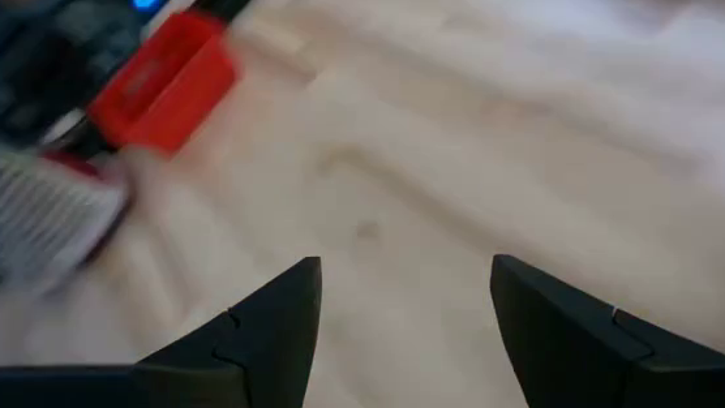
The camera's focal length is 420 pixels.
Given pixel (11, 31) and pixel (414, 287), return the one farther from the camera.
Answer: pixel (11, 31)
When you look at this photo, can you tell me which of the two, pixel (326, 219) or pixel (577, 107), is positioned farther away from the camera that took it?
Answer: pixel (326, 219)
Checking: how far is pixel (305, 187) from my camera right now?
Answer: ~36.5 centimeters
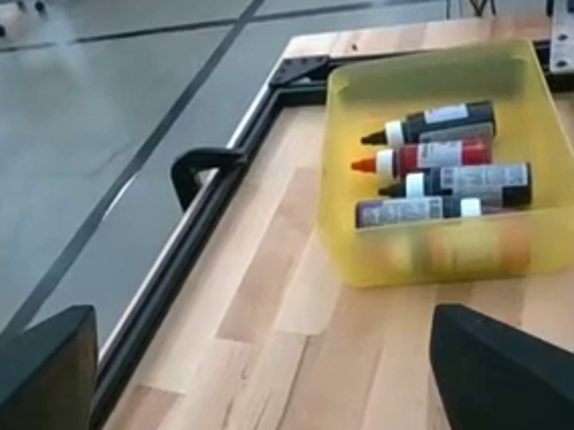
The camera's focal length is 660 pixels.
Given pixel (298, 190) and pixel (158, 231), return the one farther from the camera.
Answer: pixel (158, 231)
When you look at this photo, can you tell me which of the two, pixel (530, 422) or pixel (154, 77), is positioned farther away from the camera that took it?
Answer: pixel (154, 77)
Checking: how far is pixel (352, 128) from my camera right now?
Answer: ~67.4 centimeters
